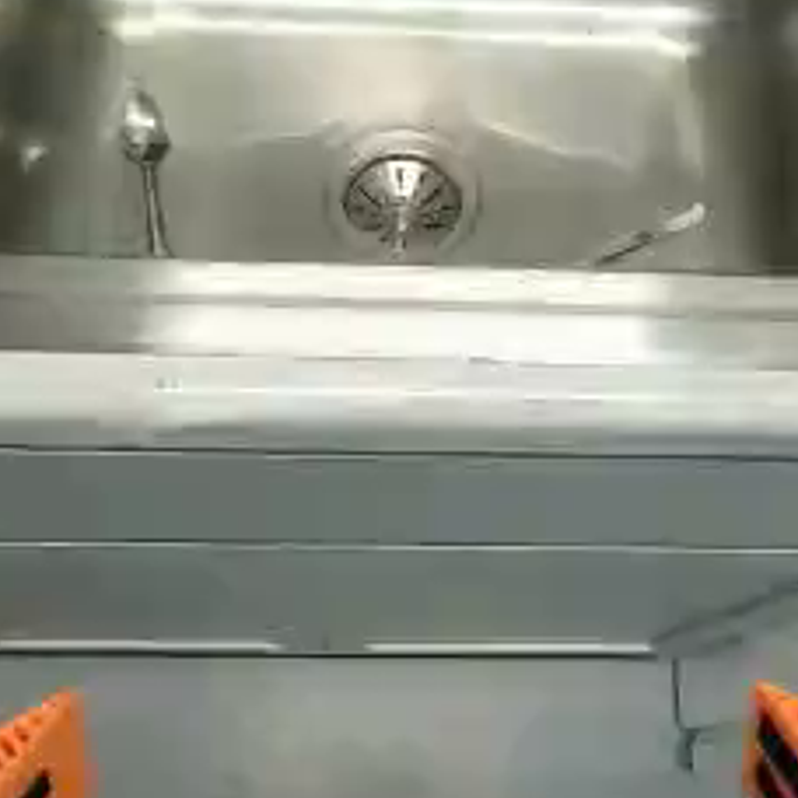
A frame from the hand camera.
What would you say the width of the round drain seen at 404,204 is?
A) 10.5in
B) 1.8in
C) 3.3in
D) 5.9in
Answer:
C
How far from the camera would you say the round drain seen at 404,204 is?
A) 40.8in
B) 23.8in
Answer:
B
